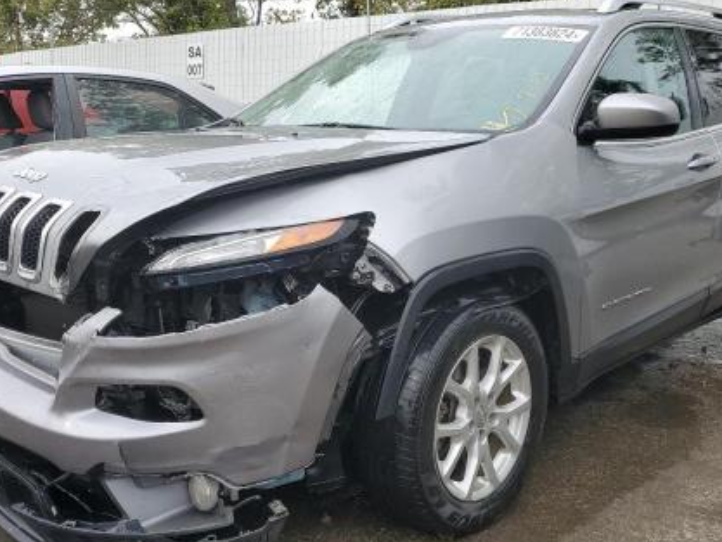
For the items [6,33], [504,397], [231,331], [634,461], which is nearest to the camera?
[231,331]

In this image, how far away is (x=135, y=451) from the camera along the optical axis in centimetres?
204

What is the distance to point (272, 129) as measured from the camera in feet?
10.7

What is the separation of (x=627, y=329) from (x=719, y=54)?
166 cm

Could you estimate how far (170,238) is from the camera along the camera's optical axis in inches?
82.5

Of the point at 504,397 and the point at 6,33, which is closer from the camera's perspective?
the point at 504,397

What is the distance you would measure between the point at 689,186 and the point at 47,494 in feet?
9.03

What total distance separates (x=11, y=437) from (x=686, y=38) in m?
3.29

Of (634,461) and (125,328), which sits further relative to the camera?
(634,461)

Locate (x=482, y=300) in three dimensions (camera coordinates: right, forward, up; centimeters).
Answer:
(38, 265, -9)

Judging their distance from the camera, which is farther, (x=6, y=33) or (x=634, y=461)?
(x=6, y=33)

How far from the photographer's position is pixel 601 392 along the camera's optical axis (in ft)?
13.8

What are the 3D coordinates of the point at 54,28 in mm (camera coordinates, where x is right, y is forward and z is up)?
(-10133, 27954, 8001)

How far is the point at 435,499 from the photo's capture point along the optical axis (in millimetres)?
2533

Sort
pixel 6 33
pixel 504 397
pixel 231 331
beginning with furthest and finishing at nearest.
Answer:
pixel 6 33 > pixel 504 397 > pixel 231 331

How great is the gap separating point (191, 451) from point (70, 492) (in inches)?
15.6

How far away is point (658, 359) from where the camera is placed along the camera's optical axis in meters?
4.76

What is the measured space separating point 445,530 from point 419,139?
4.09 ft

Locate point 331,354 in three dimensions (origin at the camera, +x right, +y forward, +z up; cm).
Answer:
(-8, 218, -22)

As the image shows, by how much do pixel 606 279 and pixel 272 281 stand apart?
4.85 feet

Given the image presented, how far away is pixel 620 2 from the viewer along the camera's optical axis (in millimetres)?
3527

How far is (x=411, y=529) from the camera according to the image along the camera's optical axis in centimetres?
268

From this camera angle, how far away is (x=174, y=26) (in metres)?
24.3
